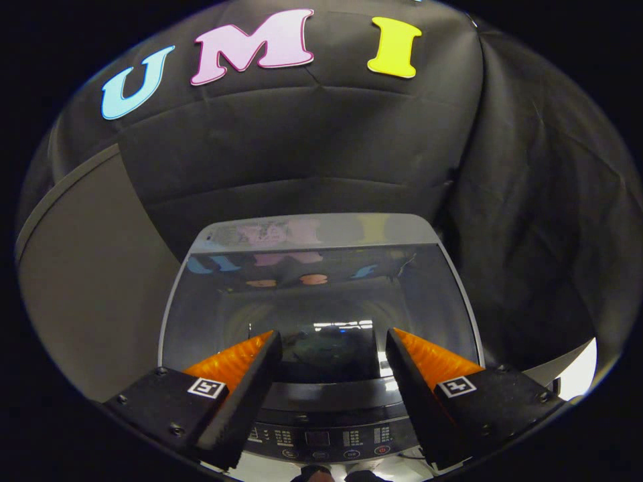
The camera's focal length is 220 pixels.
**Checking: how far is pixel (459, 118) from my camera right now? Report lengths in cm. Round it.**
~53 cm.

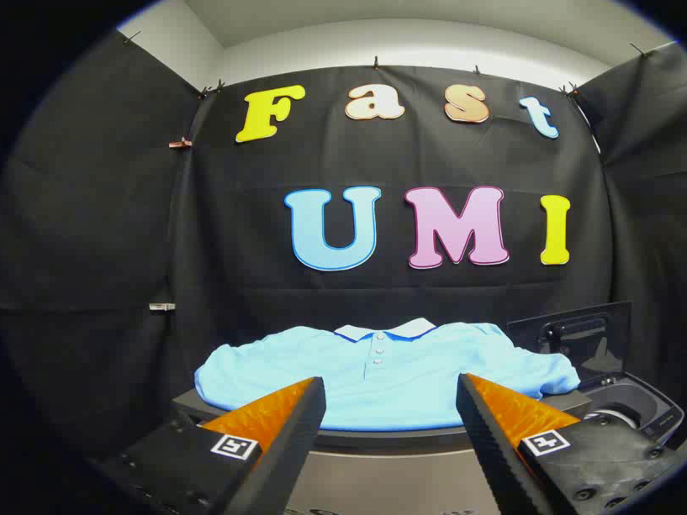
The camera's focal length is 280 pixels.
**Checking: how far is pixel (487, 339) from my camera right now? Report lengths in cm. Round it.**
~30 cm.

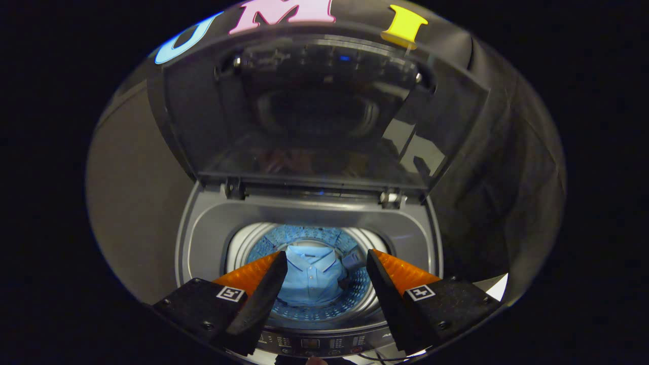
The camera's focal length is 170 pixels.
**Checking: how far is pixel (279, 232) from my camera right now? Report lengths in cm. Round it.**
~27 cm.

